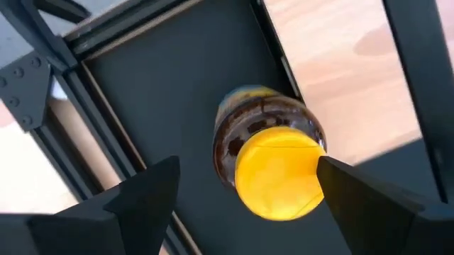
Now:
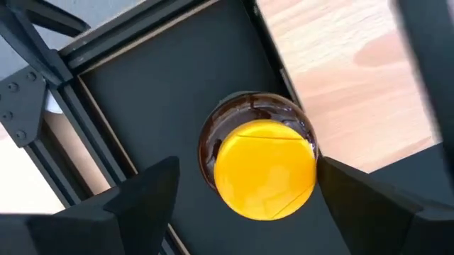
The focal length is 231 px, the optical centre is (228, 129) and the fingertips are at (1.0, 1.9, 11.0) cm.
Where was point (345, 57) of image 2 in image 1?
[346, 46]
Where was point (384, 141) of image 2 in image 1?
[377, 130]
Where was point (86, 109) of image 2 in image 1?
[91, 96]
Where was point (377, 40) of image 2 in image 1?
[376, 30]
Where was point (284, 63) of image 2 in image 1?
[285, 52]
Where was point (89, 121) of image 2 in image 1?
[94, 108]
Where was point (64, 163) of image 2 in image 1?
[69, 149]
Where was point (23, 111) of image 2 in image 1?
[28, 97]
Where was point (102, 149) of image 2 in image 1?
[107, 136]
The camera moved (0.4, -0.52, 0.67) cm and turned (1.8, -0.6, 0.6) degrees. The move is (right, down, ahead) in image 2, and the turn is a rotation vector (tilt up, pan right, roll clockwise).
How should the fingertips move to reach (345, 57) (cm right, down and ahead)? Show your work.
Same point in image 1: (346, 46)
Lens distortion: small
Corrected for the turn = (346, 46) rotated by (-1.8, 0.6, -0.6) degrees = (347, 52)
Disparity in y = 52 - 57 = -5 px, too small to triangulate
Depth by eye: about 17.4 cm
Right of the camera = (x - centre x) * depth / focal length = (345 - 228) * 17.4 / 231 = 8.8 cm
Down from the camera = (y - centre y) * depth / focal length = (57 - 129) * 17.4 / 231 = -5.4 cm
From the fingertips = (right, down, depth) - fingertips = (8.8, -5.4, 17.4) - (1.0, 1.9, 11.0) = (7.8, -7.3, 6.4) cm
Between the fingers? no
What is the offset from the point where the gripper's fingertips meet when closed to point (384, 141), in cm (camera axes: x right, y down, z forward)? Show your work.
Same point in image 1: (377, 130)
Lens distortion: small
Corrected for the turn = (377, 130) rotated by (-1.8, 0.6, -0.6) degrees = (381, 136)
Disparity in y = 136 - 141 = -5 px, too small to triangulate
Depth by eye: about 18.5 cm
Right of the camera = (x - centre x) * depth / focal length = (384 - 228) * 18.5 / 231 = 12.5 cm
Down from the camera = (y - centre y) * depth / focal length = (141 - 129) * 18.5 / 231 = 1.0 cm
From the fingertips = (right, down, depth) - fingertips = (12.5, 1.0, 18.5) - (1.0, 1.9, 11.0) = (11.5, -0.9, 7.5) cm
Between the fingers? no
